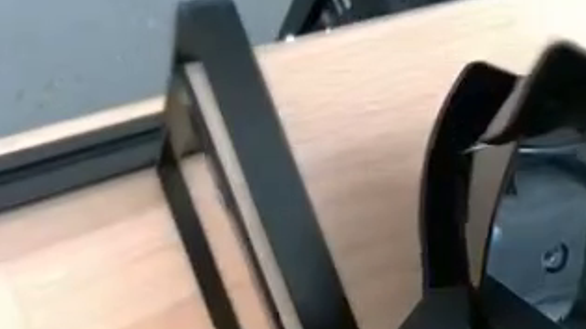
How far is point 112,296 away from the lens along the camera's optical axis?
0.274 m

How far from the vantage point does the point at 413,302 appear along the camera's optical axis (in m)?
0.148

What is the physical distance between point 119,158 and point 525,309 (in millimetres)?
230

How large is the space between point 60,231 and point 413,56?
18.4cm

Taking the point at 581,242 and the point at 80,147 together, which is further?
the point at 80,147

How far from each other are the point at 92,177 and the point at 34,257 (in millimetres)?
40

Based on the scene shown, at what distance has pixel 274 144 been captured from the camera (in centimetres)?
12.3

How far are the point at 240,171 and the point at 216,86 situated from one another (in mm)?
18

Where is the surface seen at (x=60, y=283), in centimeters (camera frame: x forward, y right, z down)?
(27.2, -9.6, 5.1)

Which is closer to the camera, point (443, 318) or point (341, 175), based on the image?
point (443, 318)

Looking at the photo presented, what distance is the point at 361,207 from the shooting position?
0.485 feet

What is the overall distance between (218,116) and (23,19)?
1212 mm

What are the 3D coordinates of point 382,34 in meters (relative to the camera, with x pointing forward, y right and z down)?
(0.161, 0.024, -0.035)

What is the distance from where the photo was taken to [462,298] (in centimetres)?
9.1

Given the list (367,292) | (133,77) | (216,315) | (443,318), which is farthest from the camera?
(133,77)

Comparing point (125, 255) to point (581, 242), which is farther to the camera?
point (125, 255)

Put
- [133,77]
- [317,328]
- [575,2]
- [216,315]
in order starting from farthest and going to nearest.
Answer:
1. [133,77]
2. [216,315]
3. [575,2]
4. [317,328]

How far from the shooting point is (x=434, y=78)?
0.534 feet

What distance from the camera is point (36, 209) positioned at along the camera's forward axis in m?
0.278

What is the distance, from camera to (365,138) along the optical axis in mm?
153

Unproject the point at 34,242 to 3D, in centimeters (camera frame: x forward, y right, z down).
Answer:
(27.4, -10.6, 3.3)

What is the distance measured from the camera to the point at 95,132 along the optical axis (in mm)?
282

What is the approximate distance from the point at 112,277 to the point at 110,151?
0.055 meters
